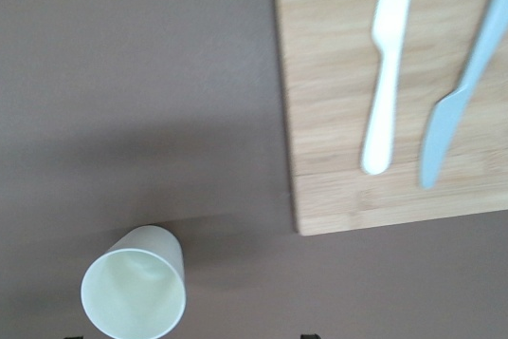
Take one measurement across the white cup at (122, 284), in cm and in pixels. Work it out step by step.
True span: about 7.7 cm
Edges: (81, 284), (183, 284)
Span in pixels = 183 - 81 = 102 px
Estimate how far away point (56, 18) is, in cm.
28.6
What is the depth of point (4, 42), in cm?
29.1
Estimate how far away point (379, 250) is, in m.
0.341
